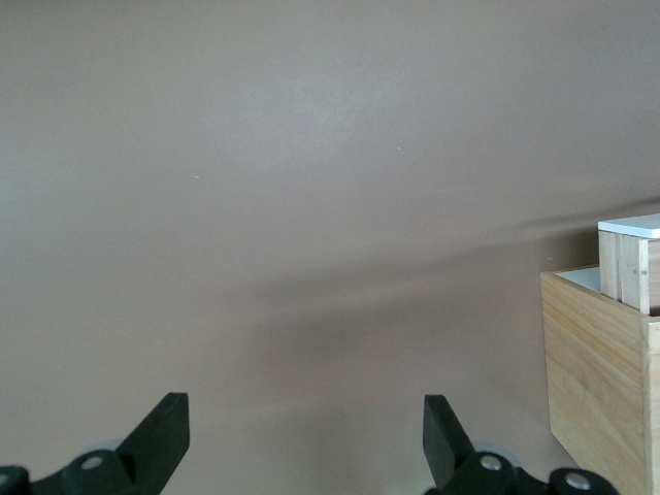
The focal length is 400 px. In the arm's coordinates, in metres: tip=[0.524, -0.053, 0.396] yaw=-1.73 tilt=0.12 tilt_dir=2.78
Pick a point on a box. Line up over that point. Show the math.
Box: at (603, 371)
Where the gripper would land: (333, 237)
Error right in the image ≈ 0.310 m
Error up in the image ≈ -0.137 m
Image right, in the arm's axes = (cos(yaw), sin(yaw)) = (cos(-1.73), sin(-1.73)) = (-0.159, -0.987)
Image up, in the arm's axes = (-sin(yaw), cos(yaw)) = (0.987, -0.159)
Move = error right × image right + error up × image up = 0.310 × (-0.159, -0.987) + (-0.137) × (0.987, -0.159) = (-0.185, -0.284) m
Goal = tip + move = (0.524, -0.053) + (-0.185, -0.284) = (0.339, -0.337) m
Distance to move = √((-0.185)² + (-0.284)²) = 0.339 m
Lined up before moving (within 0.02 m)? 0.339 ≥ 0.02, so no
